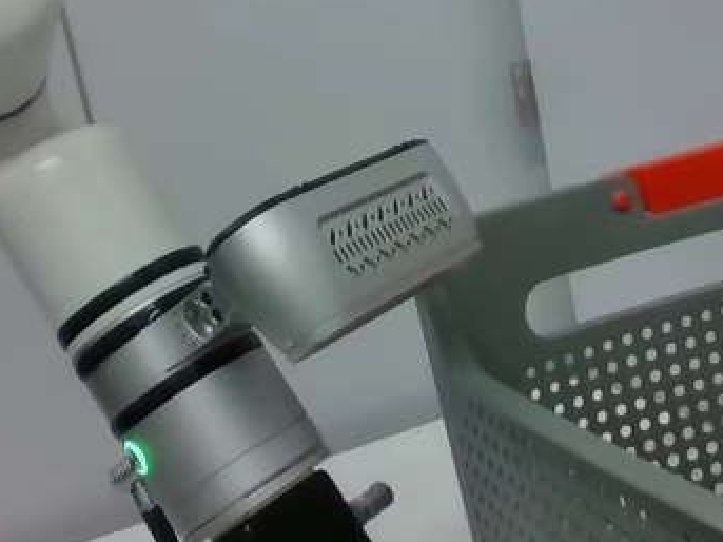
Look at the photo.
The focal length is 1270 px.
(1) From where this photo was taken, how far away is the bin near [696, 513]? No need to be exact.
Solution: 13 inches.
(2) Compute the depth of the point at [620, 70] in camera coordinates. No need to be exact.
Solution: 33 inches.
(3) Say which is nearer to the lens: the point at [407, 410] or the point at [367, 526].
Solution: The point at [367, 526].
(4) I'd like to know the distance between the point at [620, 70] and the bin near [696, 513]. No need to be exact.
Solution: 22 inches.
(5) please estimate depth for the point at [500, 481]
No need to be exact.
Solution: 18 inches.
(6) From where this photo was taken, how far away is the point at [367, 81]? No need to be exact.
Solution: 33 inches.
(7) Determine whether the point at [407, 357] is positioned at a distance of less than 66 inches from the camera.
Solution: Yes.
